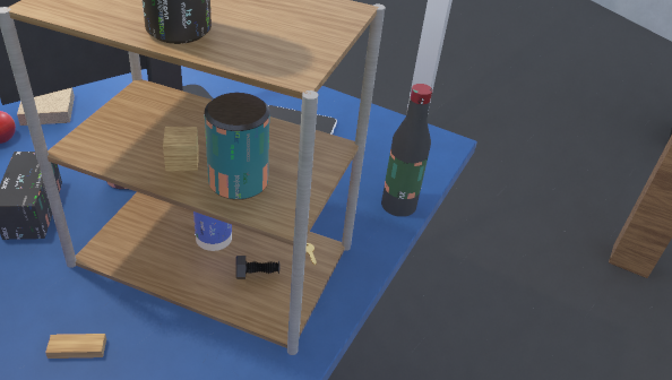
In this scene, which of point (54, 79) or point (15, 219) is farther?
point (54, 79)

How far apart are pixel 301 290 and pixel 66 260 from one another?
1.259ft

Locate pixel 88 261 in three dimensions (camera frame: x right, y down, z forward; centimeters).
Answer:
(-36.4, 10.6, 92.6)

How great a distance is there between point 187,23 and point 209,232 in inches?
15.42

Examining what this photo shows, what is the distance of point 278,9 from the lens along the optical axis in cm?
71.5

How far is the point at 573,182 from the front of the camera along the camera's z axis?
2355 millimetres

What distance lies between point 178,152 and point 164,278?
23.2cm

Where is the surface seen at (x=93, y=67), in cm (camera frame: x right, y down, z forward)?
(-40.9, -20.7, 105.4)

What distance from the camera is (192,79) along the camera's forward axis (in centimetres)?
133.1

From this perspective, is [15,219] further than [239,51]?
Yes

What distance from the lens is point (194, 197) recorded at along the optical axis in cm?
76.0

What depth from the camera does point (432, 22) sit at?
2.14m

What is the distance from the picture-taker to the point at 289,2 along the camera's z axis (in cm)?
73.0

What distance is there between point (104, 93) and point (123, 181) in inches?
22.41

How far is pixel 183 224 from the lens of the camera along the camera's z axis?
1000 millimetres

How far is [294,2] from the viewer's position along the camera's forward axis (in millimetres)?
731
